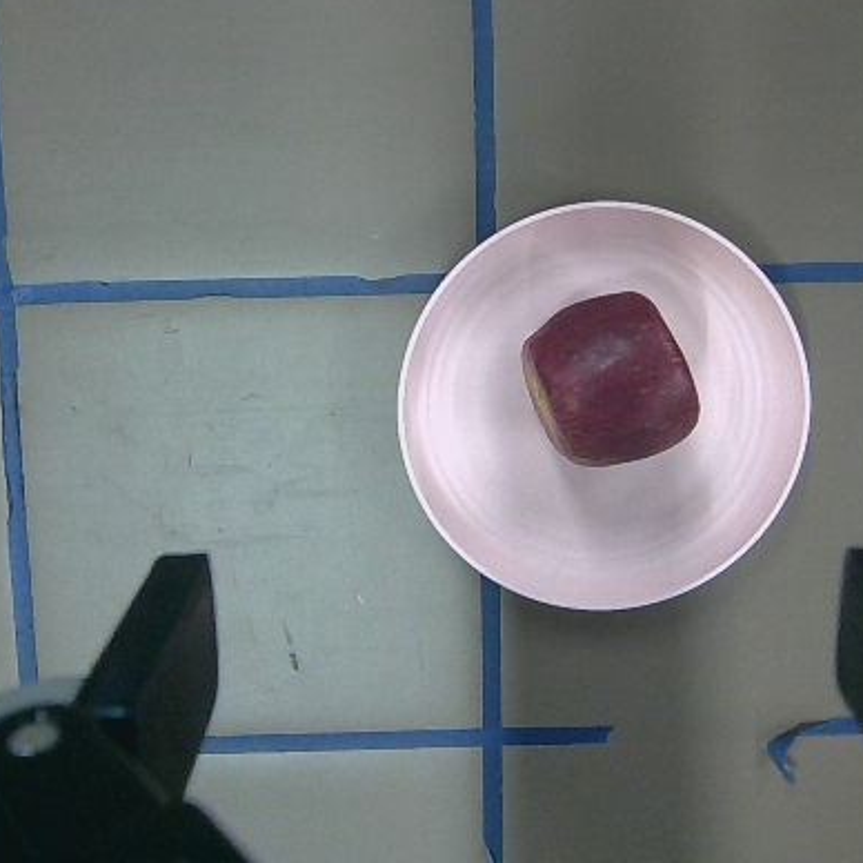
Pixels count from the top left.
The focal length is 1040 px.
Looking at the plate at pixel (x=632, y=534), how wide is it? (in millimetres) ~195 mm.
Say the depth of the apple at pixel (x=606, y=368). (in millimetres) ~439 mm.
